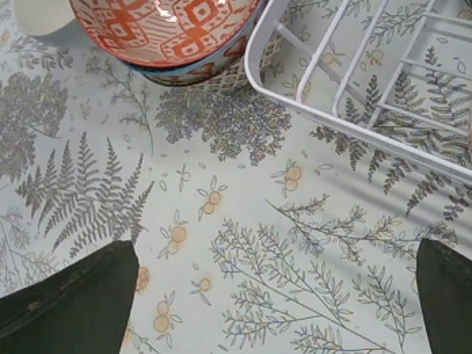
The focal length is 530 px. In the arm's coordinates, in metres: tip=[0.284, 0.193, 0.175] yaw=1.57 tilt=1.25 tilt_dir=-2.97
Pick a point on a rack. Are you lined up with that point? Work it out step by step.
Rack: at (467, 33)
Where the gripper would land if lowered vertically: (417, 309)
Gap right in the picture ≈ 0.044 m
Gap up in the picture ≈ 0.155 m
Picture right, in the arm's axes = (cos(yaw), sin(yaw)) = (cos(1.57), sin(1.57)) = (0.001, 1.000)
Picture up, in the arm's axes = (-sin(yaw), cos(yaw)) = (-1.000, 0.001)
Move = gap right × picture right + gap up × picture up = 0.044 × (0.001, 1.000) + 0.155 × (-1.000, 0.001) = (-0.155, 0.044) m
Goal = tip + move = (0.284, 0.193) + (-0.155, 0.044) = (0.129, 0.237) m
Distance to move = √((-0.155)² + 0.044²) = 0.161 m
Lined up (within 0.02 m)? 0.161 ≥ 0.02, so no
